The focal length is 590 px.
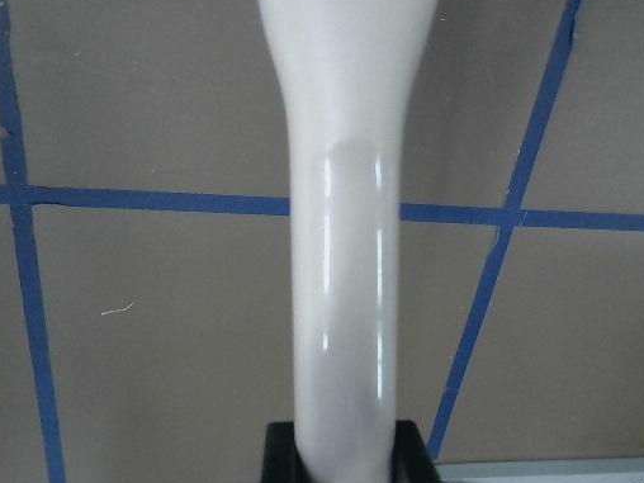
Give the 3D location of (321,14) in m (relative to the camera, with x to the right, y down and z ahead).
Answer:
(0.000, -0.040, 0.104)

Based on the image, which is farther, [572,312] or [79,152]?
[572,312]

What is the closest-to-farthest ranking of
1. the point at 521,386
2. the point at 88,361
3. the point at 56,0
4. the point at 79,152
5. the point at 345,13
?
1. the point at 345,13
2. the point at 56,0
3. the point at 79,152
4. the point at 88,361
5. the point at 521,386

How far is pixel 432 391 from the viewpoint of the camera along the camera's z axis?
37.4 centimetres

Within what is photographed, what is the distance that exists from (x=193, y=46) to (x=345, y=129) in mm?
165

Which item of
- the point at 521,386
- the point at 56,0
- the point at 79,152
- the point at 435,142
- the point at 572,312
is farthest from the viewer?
the point at 521,386

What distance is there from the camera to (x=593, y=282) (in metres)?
0.349

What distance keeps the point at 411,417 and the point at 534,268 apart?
0.125 meters

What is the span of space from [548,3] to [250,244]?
0.582ft

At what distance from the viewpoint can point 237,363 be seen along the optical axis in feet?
1.114

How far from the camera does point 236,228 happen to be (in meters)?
0.296

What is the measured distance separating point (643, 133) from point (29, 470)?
0.401 meters

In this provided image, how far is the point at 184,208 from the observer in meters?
0.287

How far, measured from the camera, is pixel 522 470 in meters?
0.415

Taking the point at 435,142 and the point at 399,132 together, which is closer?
the point at 399,132

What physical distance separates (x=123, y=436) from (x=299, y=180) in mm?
296

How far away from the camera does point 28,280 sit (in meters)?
0.293

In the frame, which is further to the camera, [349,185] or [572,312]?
[572,312]

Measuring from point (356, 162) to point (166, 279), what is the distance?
0.215 m

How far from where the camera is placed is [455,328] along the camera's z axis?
0.351 metres

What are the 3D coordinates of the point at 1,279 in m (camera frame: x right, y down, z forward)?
(-0.162, 0.019, 0.290)

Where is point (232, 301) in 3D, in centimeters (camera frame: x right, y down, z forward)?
(-4.9, 3.2, 31.8)

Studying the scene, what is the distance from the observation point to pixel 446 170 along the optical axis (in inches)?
11.73
